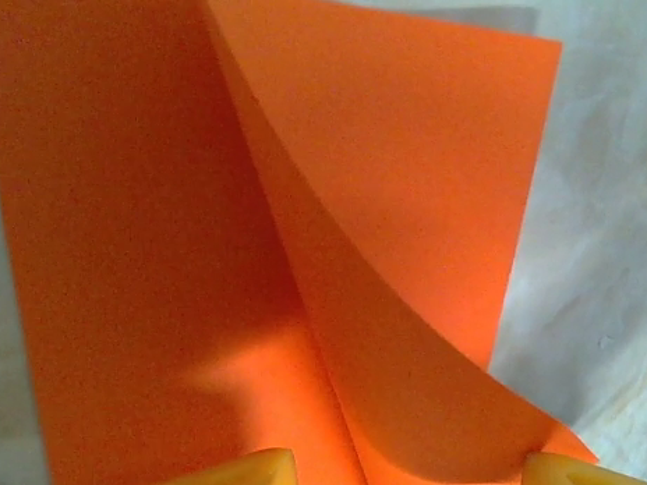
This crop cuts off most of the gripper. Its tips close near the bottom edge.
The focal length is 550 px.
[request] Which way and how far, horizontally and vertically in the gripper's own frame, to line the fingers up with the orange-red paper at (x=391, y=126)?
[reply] left: 0.3 centimeters; up: 5.4 centimeters
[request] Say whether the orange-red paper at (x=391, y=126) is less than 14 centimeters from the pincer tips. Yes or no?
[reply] yes
